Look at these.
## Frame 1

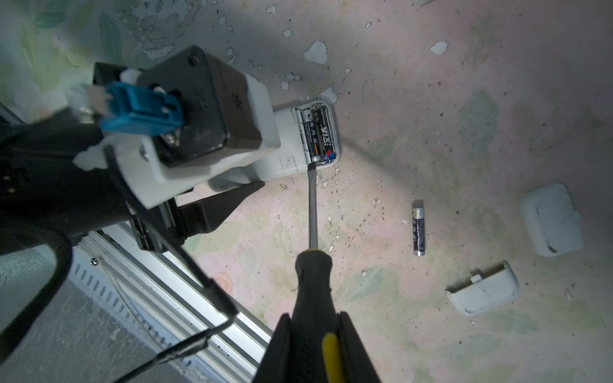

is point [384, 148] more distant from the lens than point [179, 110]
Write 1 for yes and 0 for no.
1
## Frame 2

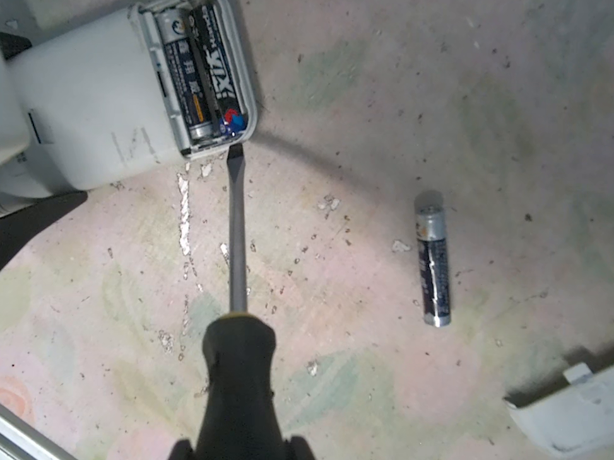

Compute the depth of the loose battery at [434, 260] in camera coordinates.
approximately 16.8 cm
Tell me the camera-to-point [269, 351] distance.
approximately 10.5 cm
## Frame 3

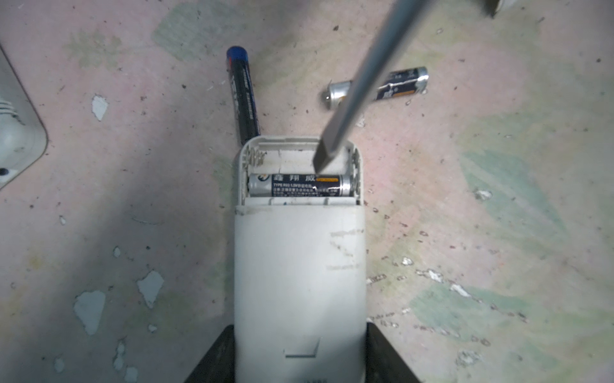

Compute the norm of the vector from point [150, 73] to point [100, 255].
approximately 9.3 cm
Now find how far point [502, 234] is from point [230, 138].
approximately 13.2 cm
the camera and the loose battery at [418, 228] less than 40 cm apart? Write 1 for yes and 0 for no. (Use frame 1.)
1
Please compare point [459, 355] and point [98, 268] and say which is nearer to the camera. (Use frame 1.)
point [459, 355]
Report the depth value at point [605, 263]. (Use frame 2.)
approximately 17.6 cm
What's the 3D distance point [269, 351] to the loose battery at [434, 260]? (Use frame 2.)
approximately 8.5 cm
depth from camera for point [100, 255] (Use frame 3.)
approximately 11.3 cm
